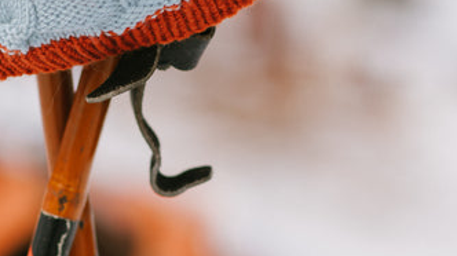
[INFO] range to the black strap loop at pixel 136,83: 32.9 in
